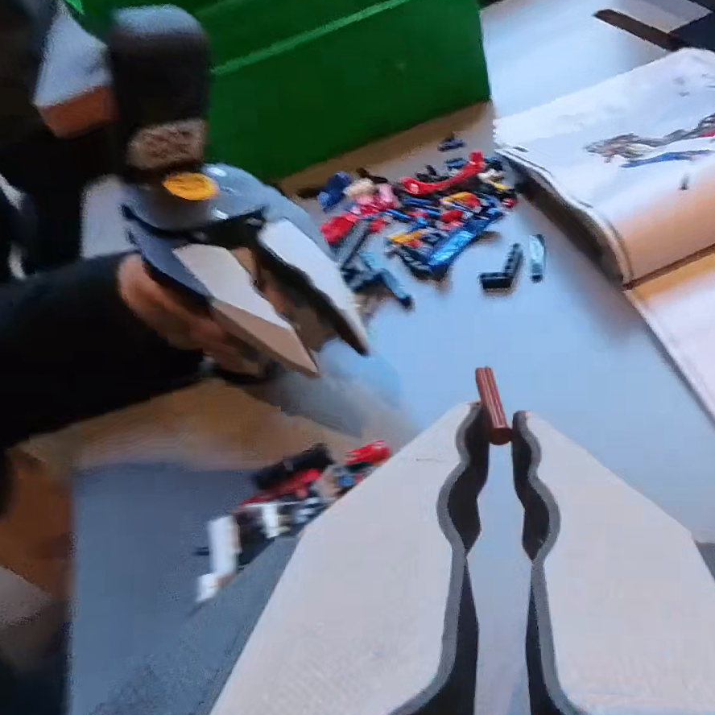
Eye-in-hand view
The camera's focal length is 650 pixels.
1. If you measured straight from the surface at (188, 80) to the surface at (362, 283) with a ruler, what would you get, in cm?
16.4 centimeters
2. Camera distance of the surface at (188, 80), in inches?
15.1 inches
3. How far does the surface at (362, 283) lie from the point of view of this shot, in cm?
49.5 centimeters
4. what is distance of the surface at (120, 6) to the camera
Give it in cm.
82.7 centimeters
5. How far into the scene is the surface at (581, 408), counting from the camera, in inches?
13.4 inches
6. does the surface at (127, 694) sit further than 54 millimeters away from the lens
Yep
